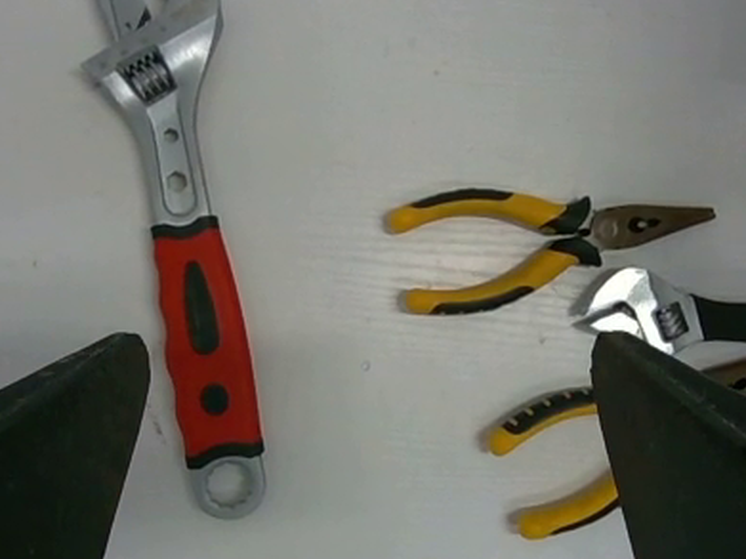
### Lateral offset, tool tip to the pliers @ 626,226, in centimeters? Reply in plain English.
In the left-right direction, the pliers @ 626,226 is displaced from the claw by 11.7cm to the right.

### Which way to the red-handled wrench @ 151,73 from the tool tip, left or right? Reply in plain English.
In the photo, the red-handled wrench @ 151,73 is found to the left of the gripper.

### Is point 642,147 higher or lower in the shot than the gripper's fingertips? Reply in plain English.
In the shot, point 642,147 appears higher than the gripper's fingertips.

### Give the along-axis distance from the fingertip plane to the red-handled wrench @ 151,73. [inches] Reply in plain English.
Measured along the approach axis, the fingertips are short of the red-handled wrench @ 151,73 by 7.4in.

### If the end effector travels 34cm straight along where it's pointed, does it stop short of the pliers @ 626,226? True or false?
False.

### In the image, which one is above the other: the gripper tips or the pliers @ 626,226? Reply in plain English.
In the image, the pliers @ 626,226 is above the gripper tips.

